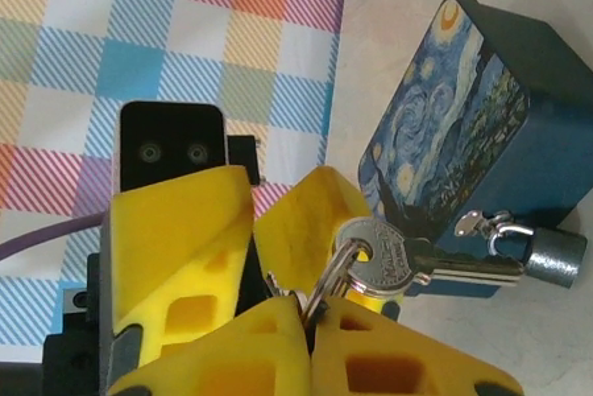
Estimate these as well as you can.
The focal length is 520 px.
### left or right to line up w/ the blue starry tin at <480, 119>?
right

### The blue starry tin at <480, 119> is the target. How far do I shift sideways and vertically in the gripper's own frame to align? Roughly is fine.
10 cm to the right, 5 cm down

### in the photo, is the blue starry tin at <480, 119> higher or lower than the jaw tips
higher

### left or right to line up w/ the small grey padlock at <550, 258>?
right

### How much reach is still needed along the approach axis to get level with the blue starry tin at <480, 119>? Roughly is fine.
19 cm

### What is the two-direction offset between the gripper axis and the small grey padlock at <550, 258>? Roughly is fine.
14 cm to the right, 12 cm down

